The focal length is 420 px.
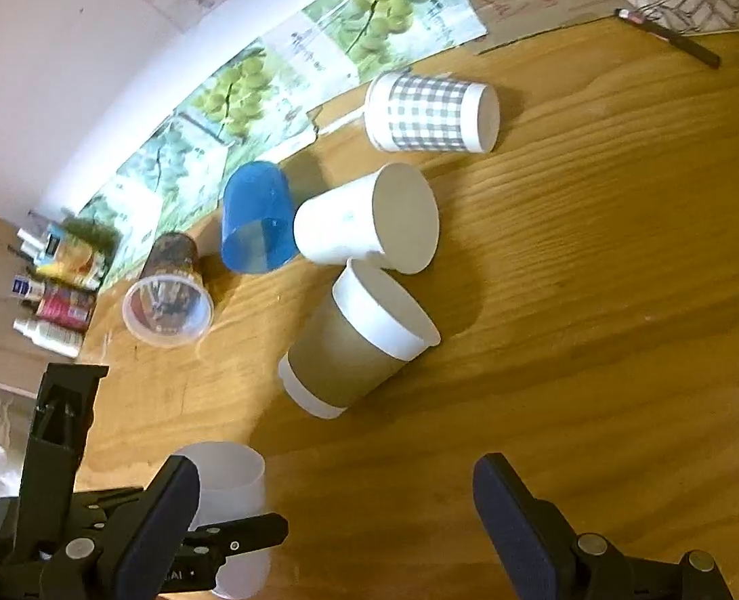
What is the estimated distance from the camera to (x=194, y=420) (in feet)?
1.196

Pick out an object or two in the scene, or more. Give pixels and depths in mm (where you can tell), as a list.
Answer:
- blue cup [257, 222]: 334 mm
- clear cup [169, 295]
- white paper cup [369, 222]: 248 mm
- checked cup [430, 114]: 279 mm
- brown-sleeved paper cup [355, 339]: 227 mm

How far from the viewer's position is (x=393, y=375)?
0.274m

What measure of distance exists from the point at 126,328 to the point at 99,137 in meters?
0.287

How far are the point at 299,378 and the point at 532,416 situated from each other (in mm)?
139

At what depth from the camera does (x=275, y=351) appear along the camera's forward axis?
341 millimetres

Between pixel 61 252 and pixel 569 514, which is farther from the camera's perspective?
pixel 61 252

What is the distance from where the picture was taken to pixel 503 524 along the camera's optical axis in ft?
0.296

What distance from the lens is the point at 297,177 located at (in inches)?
16.62

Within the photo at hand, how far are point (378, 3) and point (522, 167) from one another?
10.35 inches

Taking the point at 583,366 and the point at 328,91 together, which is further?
the point at 328,91

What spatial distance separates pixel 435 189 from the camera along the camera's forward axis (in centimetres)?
31.8

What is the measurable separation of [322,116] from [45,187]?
0.486 m

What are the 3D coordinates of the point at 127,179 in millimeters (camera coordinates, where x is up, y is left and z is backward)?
(201, 373, -559)

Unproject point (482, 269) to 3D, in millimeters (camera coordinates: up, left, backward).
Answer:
(21, -75, -271)

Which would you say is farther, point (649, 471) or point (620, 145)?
point (620, 145)

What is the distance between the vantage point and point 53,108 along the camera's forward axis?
1.338ft

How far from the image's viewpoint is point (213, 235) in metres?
0.474
